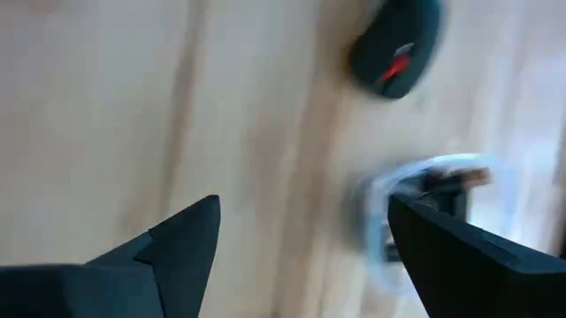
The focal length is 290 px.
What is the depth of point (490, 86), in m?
0.288
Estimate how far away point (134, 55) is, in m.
0.164
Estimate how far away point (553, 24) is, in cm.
31.8
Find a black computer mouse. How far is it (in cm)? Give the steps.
Pixel: (395, 49)
Opposite edges: (371, 23), (430, 62)
Size in the image = √((430 - 371)² + (62 - 23)²) = 71 px
Physical size ≈ 5.1 cm
Depth = focal length × physical size / size in the image = 290 × 5.1 / 71 = 20.8 cm
